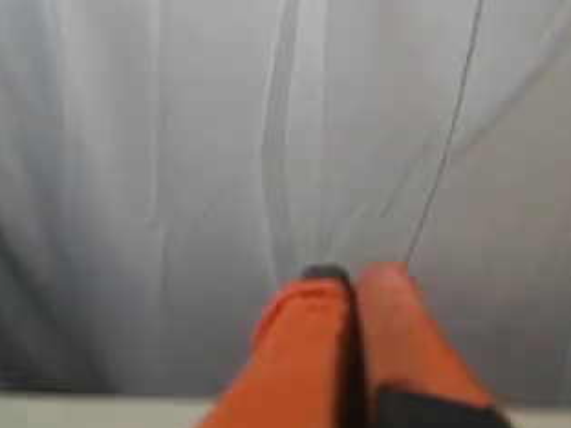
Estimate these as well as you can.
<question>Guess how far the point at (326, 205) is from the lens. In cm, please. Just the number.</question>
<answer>84.8</answer>
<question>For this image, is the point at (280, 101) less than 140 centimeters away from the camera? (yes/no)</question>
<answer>yes</answer>
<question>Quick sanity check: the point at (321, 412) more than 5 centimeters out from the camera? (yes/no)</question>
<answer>yes</answer>
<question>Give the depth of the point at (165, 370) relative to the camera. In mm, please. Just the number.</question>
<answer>920</answer>
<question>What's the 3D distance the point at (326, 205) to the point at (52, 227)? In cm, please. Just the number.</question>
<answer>26.9</answer>
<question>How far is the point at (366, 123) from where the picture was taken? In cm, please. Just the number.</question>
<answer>81.6</answer>
